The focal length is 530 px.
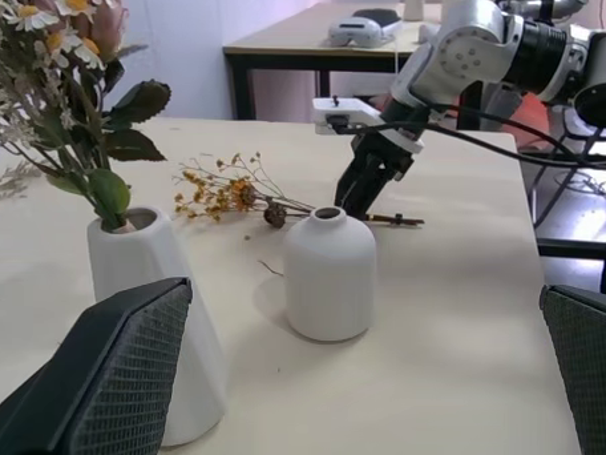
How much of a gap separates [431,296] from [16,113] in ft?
1.105

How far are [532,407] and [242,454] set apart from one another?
0.193m

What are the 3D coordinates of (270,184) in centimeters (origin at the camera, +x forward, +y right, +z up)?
(69.0, -4.1, 5.5)

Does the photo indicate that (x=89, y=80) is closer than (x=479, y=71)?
Yes

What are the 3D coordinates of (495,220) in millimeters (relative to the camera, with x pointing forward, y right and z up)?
(574, 213, 8)

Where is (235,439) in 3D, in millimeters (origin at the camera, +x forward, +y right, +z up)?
(328, -43, -136)

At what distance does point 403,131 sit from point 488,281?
15.9 cm

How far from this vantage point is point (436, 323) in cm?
42.0

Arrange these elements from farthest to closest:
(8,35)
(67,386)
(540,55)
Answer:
(540,55), (8,35), (67,386)

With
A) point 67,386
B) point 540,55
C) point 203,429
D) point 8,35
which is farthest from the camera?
point 540,55

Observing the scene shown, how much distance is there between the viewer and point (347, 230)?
0.379 m

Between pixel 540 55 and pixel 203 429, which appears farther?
pixel 540 55

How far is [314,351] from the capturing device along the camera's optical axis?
0.402 meters

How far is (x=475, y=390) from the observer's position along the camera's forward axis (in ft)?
1.153

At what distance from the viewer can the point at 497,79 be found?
1.471ft

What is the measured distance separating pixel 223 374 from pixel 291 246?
105mm

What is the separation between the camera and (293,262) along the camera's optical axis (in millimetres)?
395

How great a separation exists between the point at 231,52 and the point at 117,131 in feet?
4.055

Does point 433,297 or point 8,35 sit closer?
point 8,35

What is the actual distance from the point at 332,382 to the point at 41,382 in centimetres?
32.3

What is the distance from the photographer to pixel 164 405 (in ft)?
0.291

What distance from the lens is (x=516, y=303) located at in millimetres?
434

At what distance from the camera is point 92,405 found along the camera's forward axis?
0.063m
